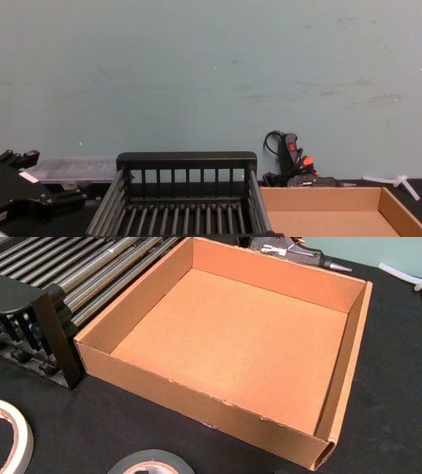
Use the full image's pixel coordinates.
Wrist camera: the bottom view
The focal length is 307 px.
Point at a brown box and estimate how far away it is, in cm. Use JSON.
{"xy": [206, 407], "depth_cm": 21.6}
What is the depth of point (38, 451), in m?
0.22
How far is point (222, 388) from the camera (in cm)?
25.5
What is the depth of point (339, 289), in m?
0.31
